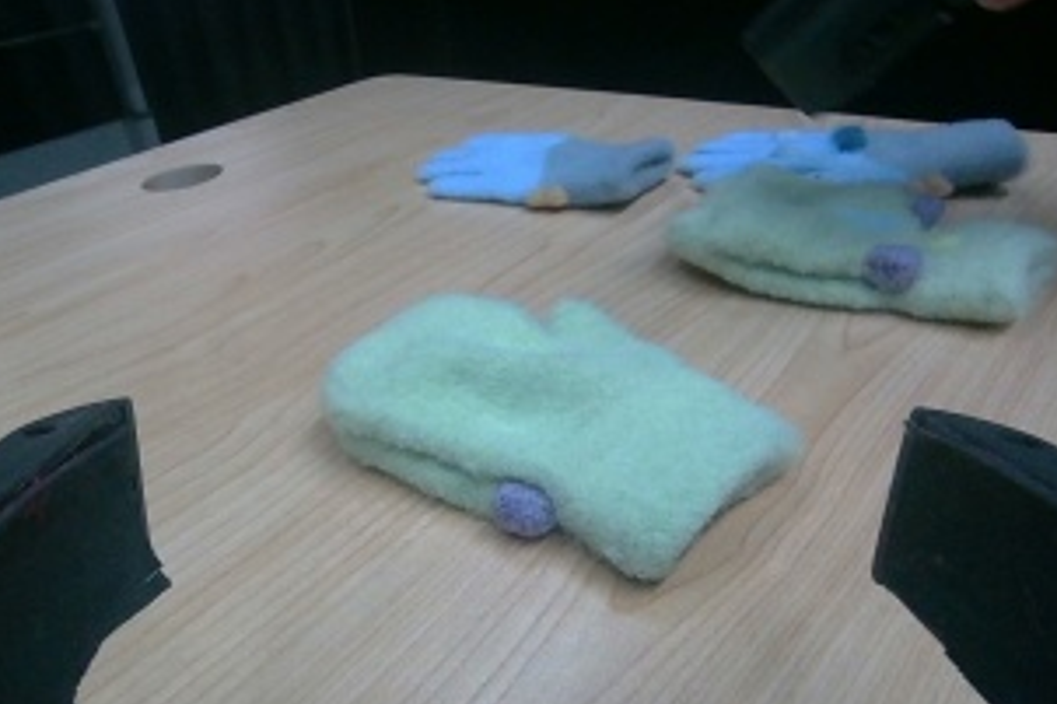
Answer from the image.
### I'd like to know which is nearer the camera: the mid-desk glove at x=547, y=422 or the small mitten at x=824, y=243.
The mid-desk glove.

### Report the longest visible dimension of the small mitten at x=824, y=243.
~0.123 meters.

